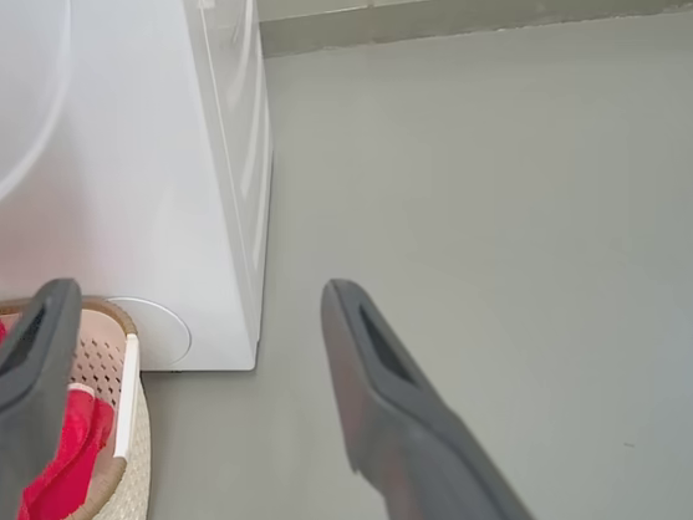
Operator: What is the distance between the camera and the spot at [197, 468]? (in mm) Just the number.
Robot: 569
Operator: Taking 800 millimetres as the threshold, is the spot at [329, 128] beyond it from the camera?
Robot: Yes.
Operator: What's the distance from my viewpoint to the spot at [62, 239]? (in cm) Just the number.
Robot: 48.5
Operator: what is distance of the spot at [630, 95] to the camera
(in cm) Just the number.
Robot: 103.9
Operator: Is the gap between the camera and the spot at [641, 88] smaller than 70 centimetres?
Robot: No.
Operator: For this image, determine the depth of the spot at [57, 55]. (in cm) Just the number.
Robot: 39.2
